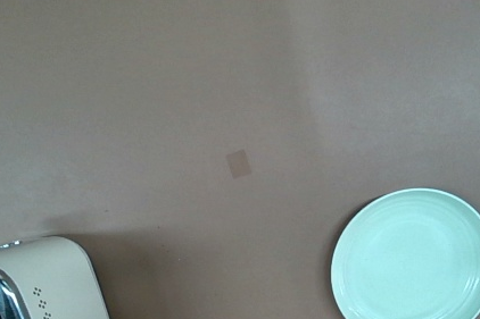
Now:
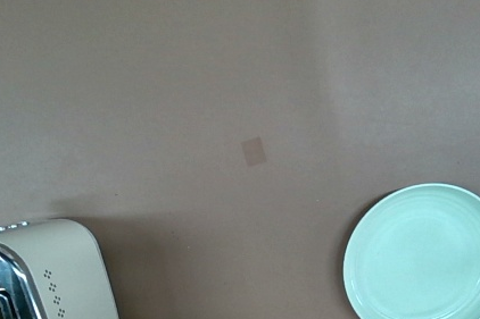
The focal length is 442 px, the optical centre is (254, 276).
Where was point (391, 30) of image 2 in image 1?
[368, 39]
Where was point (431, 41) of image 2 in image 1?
[408, 49]
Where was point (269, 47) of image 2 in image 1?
[248, 61]
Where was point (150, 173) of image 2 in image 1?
[138, 188]
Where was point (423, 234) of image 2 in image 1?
[410, 239]
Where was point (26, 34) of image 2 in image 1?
[14, 60]
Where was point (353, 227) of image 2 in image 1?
[339, 234]
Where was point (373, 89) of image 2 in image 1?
[353, 98]
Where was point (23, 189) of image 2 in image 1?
[16, 208]
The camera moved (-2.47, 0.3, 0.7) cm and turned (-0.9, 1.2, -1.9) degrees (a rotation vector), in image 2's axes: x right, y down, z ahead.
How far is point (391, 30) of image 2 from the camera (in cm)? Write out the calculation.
In image 1: (368, 39)
Lens distortion: small
Without the rotation = (368, 39) rotated by (0.9, -1.2, 1.9) degrees = (367, 35)
Disparity in x = 367 - 391 = -24 px
Pixels from centre = 367 - 254 = 113 px
Depth = (focal length * move right - pixels from centre * move ahead) / disparity = (442 * (-2.47) - 113 * 0.7) / (-24) = (-1091.74 - 79.1) / (-24) = -1170.84 / (-24) = 48.8 cm
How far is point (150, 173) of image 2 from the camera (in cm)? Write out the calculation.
In image 1: (138, 188)
Lens distortion: small
Without the rotation = (138, 188) rotated by (0.9, -1.2, 1.9) degrees = (131, 176)
Disparity in x = 131 - 150 = -19 px
Pixels from centre = 131 - 254 = -123 px
Depth = (focal length * move right - pixels from centre * move ahead) / disparity = (442 * (-2.47) - (-123) * 0.7) / (-19) = (-1091.74 - (-86.1)) / (-19) = -1005.64 / (-19) = 52.9 cm
